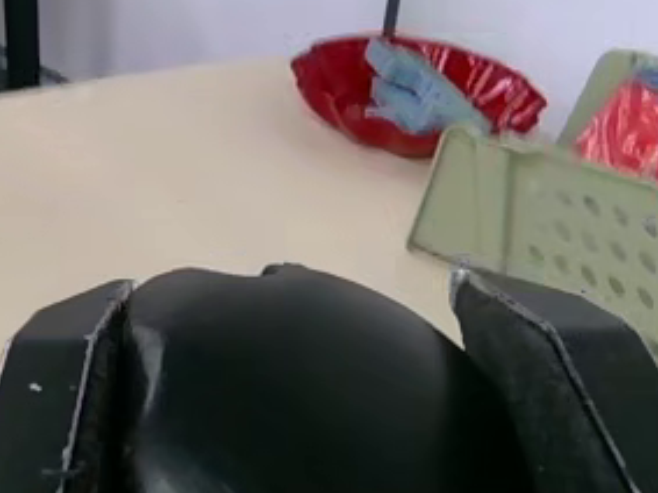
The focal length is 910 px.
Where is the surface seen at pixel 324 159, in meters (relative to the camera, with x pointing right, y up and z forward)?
(-0.005, 0.075, 0.789)

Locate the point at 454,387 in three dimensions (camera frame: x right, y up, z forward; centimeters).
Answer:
(1.1, -1.2, 8.3)

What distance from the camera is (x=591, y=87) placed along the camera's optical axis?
778mm

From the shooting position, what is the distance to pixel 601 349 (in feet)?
0.245

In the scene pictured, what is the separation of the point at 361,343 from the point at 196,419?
17 mm

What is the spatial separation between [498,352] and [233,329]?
0.025 m

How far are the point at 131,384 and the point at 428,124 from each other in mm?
719

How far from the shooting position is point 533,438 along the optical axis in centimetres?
7.8

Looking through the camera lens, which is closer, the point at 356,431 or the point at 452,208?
the point at 356,431

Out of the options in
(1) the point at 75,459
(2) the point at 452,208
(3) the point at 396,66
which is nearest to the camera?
(1) the point at 75,459

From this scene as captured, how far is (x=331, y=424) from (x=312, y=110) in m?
0.815

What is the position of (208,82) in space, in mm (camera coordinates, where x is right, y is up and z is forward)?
(-121, 164, 906)

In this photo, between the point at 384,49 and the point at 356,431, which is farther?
the point at 384,49

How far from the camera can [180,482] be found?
0.070 m

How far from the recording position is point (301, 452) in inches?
2.82

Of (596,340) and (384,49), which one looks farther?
(384,49)

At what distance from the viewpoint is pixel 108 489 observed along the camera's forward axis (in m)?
0.071

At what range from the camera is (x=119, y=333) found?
0.082 meters

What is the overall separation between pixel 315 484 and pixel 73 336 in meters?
0.024

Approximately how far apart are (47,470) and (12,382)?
0.011m

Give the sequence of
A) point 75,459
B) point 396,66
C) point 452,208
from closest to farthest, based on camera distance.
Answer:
point 75,459 → point 452,208 → point 396,66

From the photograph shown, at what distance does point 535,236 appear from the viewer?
2.010ft

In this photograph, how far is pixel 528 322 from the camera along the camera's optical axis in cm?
8.0
